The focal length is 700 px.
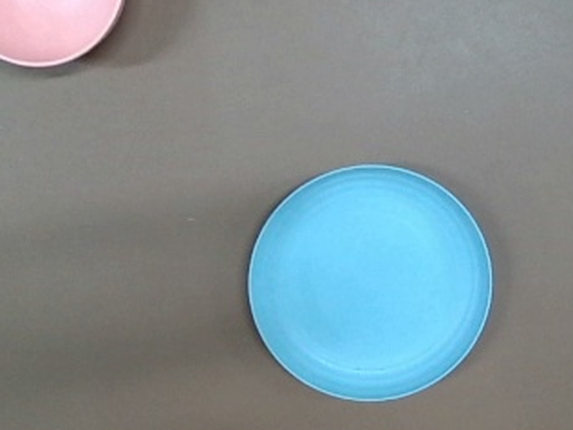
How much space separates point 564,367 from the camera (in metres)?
0.585

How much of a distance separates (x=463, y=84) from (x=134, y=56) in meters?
0.266

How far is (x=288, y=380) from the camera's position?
61.2 cm

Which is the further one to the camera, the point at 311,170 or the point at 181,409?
the point at 181,409

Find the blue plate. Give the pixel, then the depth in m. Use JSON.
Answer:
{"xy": [371, 282], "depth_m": 0.586}

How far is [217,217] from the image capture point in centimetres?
59.7

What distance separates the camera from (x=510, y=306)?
22.95 inches

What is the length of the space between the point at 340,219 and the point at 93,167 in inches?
8.30

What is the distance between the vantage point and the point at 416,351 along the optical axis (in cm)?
58.7

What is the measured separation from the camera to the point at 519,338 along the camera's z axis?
586 millimetres

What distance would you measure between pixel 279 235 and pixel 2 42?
258 millimetres

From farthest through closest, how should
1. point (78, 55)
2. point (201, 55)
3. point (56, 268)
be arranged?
1. point (56, 268)
2. point (201, 55)
3. point (78, 55)

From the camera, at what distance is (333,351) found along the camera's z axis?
23.43 inches

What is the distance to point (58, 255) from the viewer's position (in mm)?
615

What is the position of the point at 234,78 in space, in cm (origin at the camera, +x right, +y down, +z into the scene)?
(-4.1, -10.9, 57.8)

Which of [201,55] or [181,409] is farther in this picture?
[181,409]

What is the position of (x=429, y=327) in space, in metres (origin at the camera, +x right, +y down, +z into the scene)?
(0.122, 0.096, 0.584)

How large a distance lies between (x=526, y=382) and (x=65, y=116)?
45.2 centimetres
